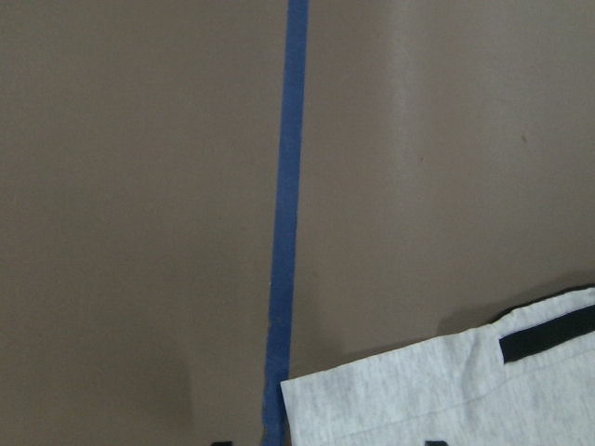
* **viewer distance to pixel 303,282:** 7.4 inches
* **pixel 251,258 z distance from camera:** 7.4 inches
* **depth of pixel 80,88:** 7.3 inches
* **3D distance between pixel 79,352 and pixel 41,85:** 4.5 inches
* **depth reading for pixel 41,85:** 7.2 inches
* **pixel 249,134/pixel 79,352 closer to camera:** Pixel 79,352
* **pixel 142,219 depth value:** 7.1 inches
